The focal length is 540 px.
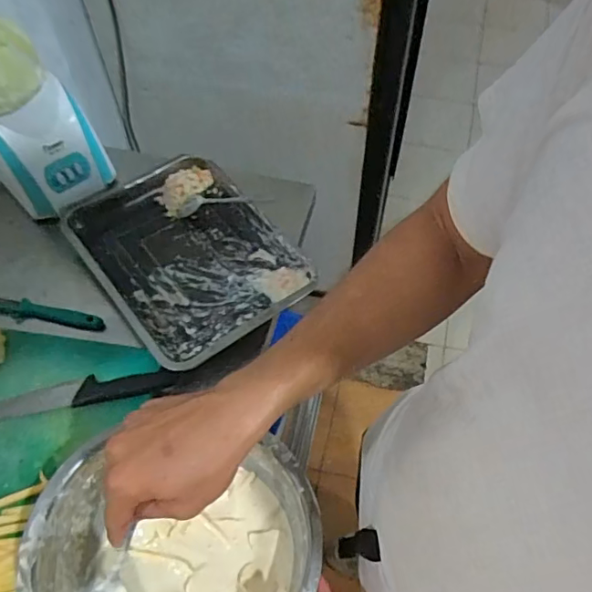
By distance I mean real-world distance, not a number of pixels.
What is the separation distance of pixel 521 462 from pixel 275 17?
0.94 m

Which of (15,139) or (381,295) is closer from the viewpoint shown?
(381,295)

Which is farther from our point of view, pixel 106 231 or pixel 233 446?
pixel 106 231

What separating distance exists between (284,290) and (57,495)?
394mm

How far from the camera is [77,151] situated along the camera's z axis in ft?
2.67

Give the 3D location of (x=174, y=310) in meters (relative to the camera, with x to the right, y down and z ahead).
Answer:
(-0.170, 0.024, 0.769)

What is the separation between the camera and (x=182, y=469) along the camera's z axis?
35.8cm

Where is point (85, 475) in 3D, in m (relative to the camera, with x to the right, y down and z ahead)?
(-0.215, 0.185, 0.541)

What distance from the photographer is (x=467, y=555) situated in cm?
28.0

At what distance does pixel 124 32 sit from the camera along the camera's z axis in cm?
108.9

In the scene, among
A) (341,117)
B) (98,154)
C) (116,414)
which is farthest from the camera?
(341,117)

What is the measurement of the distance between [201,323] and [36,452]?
0.26 meters

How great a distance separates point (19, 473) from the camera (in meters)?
0.62

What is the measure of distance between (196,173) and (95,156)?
14.7cm

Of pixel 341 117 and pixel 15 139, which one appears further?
pixel 341 117

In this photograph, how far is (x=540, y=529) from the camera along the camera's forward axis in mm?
226

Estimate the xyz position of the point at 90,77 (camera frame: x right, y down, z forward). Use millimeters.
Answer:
(-352, -370, 1004)

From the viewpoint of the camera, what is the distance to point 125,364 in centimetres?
70.2

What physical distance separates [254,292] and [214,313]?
0.07 m

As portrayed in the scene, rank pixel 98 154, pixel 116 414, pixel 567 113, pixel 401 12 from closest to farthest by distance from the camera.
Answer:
1. pixel 567 113
2. pixel 116 414
3. pixel 98 154
4. pixel 401 12

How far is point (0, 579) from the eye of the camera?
554 millimetres

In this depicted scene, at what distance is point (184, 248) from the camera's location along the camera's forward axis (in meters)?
0.83

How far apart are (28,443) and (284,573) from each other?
1.121 ft
